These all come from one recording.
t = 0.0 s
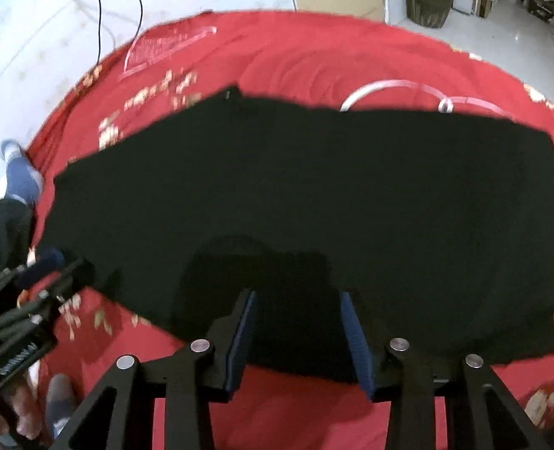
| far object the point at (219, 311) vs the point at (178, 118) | the point at (178, 118) |
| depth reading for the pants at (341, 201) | 166 mm |
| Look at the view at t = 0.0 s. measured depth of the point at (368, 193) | 162 mm |
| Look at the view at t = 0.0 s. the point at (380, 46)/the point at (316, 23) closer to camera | the point at (380, 46) |
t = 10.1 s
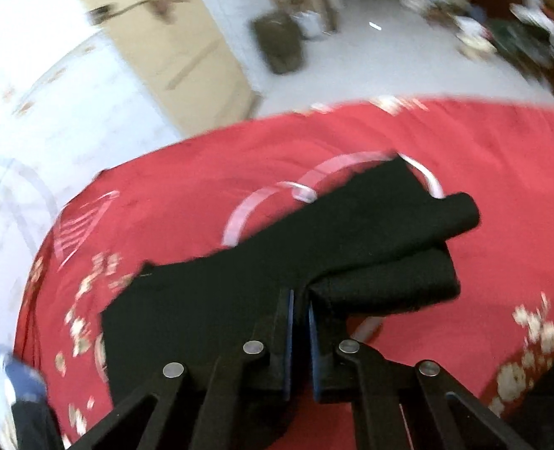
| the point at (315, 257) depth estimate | 208 mm |
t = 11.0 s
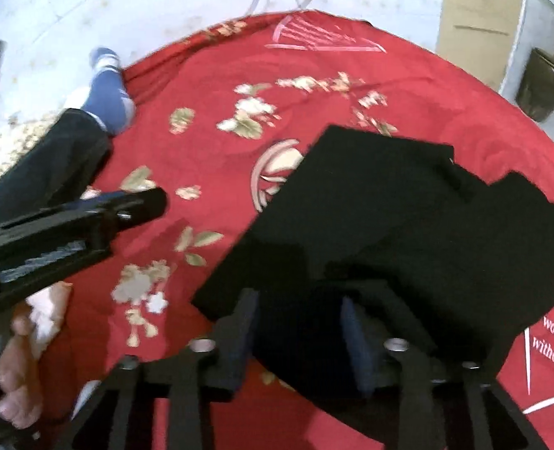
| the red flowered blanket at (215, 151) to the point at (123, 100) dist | 240 mm |
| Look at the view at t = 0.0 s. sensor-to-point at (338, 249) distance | 155 mm |
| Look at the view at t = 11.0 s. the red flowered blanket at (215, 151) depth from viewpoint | 262 mm |
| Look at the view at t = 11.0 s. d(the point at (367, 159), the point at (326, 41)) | 324 mm |
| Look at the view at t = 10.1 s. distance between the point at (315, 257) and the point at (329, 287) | 102 mm |
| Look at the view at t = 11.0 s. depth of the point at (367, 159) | 210 mm |
